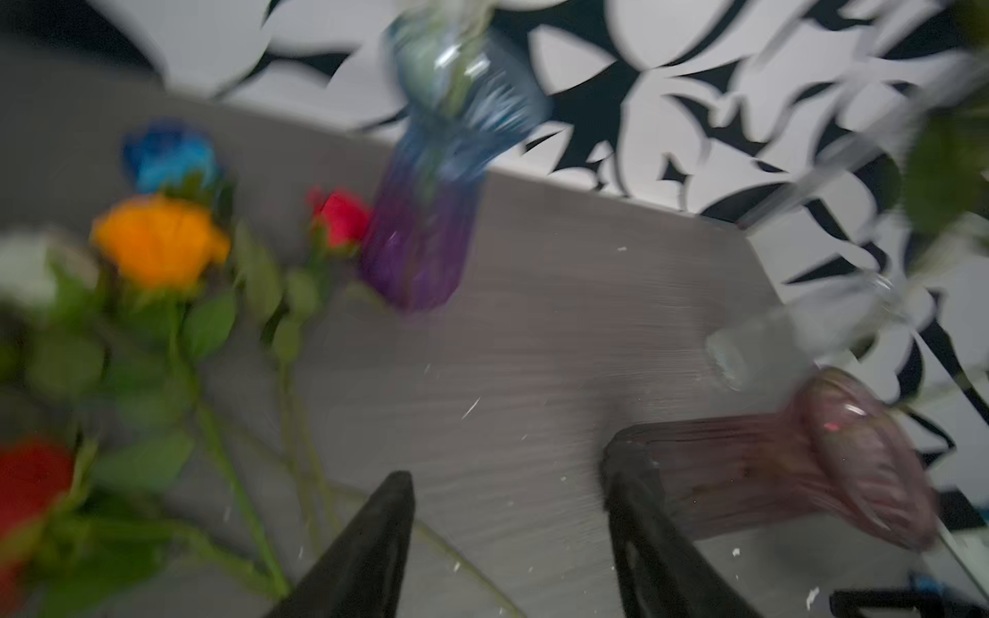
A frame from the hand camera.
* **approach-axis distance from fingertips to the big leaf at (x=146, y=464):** 98 mm
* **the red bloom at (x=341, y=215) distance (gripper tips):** 315 mm
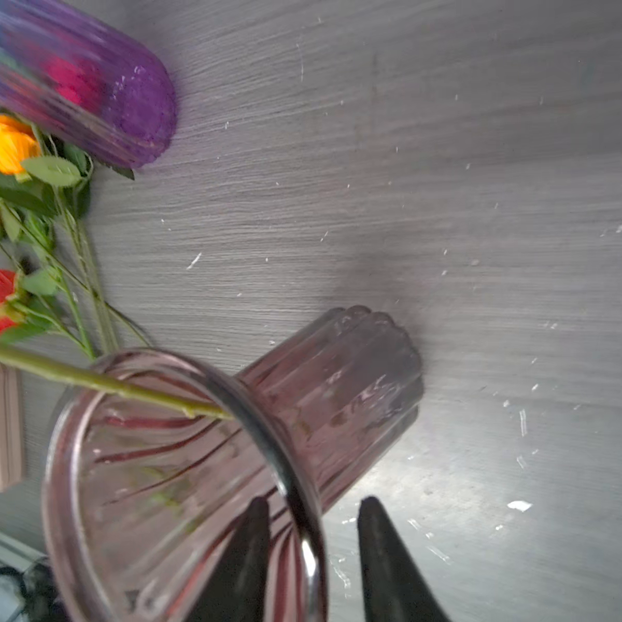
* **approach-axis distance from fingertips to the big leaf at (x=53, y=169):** 330 mm
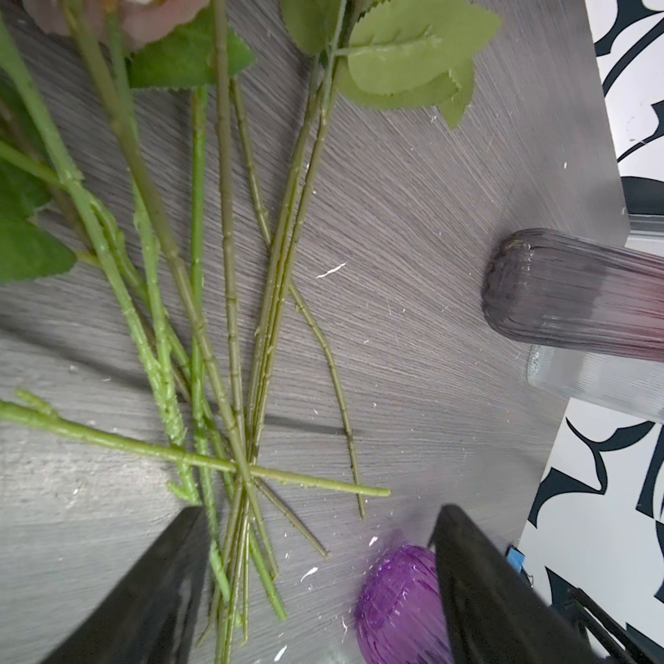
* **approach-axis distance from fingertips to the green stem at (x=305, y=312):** 127 mm
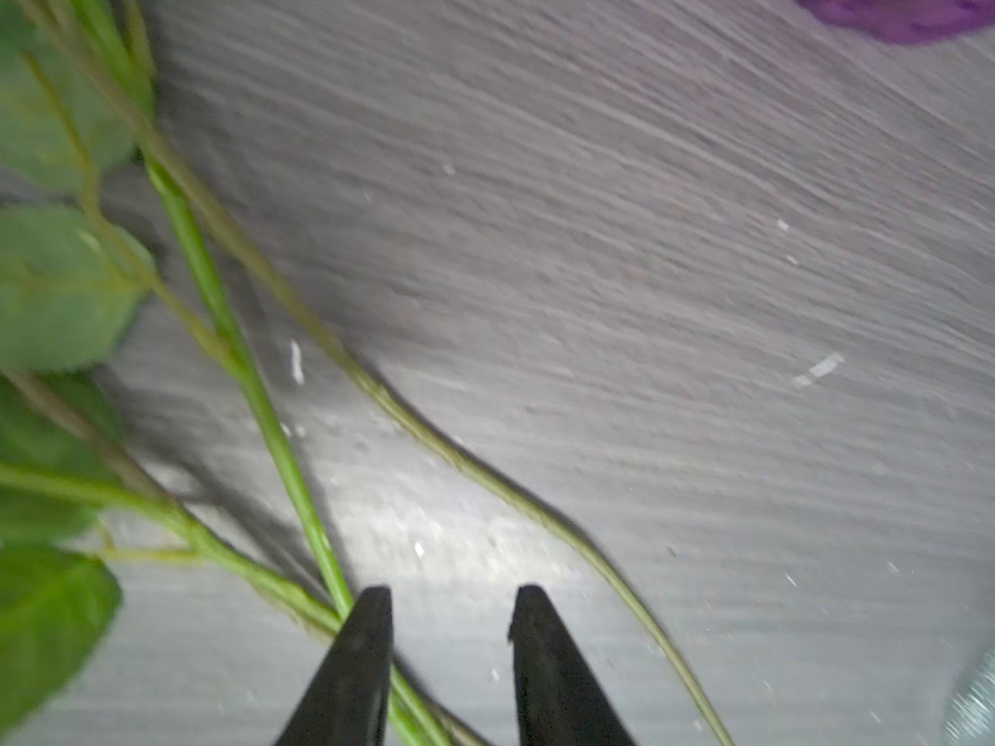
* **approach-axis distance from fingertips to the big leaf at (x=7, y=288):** 31 mm
